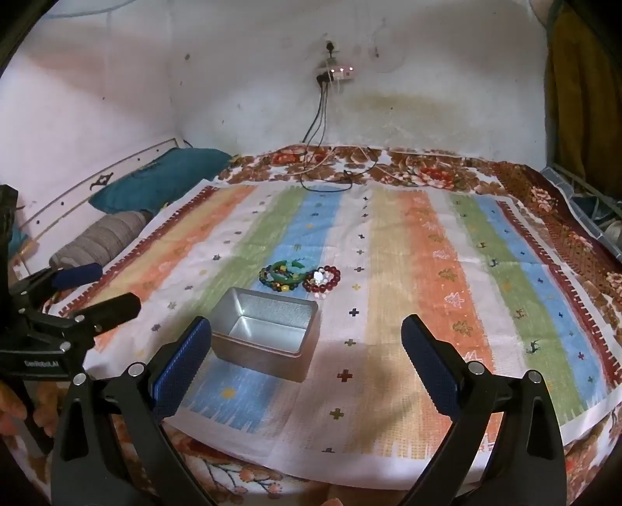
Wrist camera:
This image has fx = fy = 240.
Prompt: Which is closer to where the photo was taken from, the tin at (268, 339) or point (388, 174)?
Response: The tin at (268, 339).

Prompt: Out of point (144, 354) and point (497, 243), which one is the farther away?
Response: Point (497, 243).

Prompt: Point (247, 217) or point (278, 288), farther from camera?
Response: Point (247, 217).

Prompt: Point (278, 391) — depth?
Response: About 26.8 centimetres.

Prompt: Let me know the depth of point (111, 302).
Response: About 10.8 centimetres.

